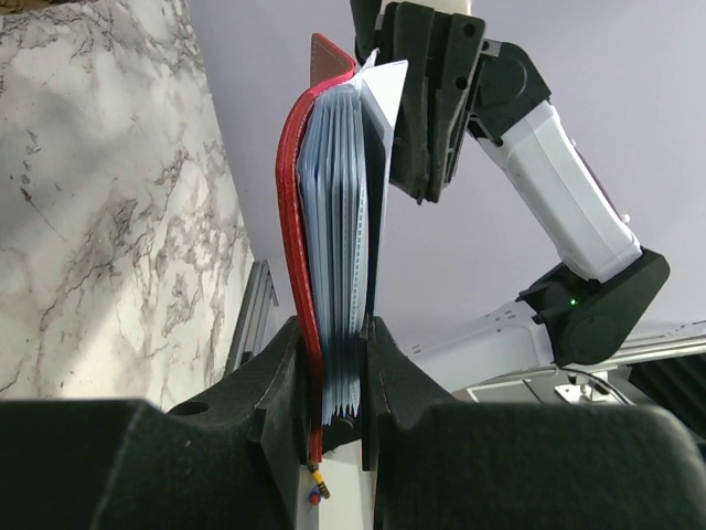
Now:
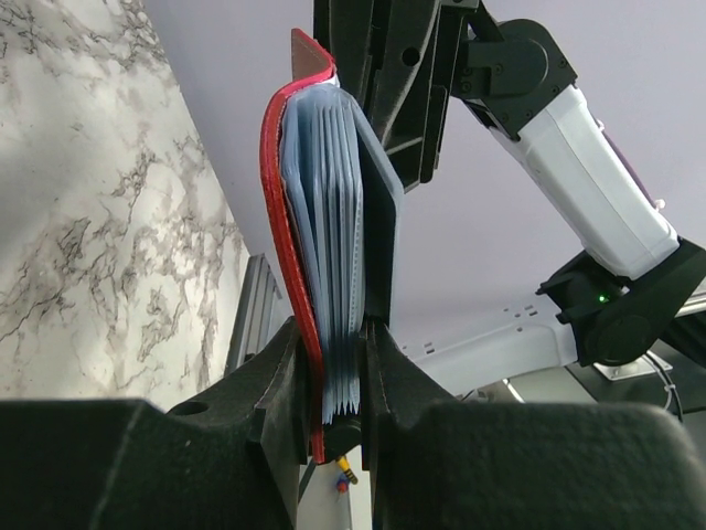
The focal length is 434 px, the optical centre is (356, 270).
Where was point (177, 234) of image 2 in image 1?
[199, 228]
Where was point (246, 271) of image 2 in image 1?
[250, 274]
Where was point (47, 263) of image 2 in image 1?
[105, 233]
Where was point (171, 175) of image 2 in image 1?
[199, 173]
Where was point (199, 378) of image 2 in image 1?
[206, 364]
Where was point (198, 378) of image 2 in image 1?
[205, 363]
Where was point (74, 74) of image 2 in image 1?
[136, 72]
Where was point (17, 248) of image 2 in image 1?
[85, 216]
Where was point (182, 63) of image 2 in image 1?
[216, 74]
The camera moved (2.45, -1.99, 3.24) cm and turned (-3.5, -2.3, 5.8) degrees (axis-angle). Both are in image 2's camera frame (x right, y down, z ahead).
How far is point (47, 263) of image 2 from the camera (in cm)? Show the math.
In image 1: (105, 233)
Lens distortion: small
With the camera's turn undone = (105, 233) rotated by (3.5, 2.3, -5.8) degrees = (123, 232)
Shift in x = 123 - 47 = 76 px
Pixels from centre = 123 - 356 = -233 px
Depth = (focal length * move right - pixels from centre * move ahead) / shift = (434 * 2.45 - (-233) * 3.24) / 76 = (1063.3 - (-754.92)) / 76 = 1818.22 / 76 = 23.9 cm
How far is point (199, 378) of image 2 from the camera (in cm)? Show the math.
In image 1: (206, 364)
Lens distortion: small
With the camera's turn undone = (206, 364) rotated by (3.5, 2.3, -5.8) degrees = (236, 349)
Shift in x = 236 - 199 = 37 px
Pixels from centre = 236 - 356 = -120 px
Depth = (focal length * move right - pixels from centre * move ahead) / shift = (434 * 2.45 - (-120) * 3.24) / 37 = (1063.3 - (-388.8)) / 37 = 1452.1 / 37 = 39.2 cm
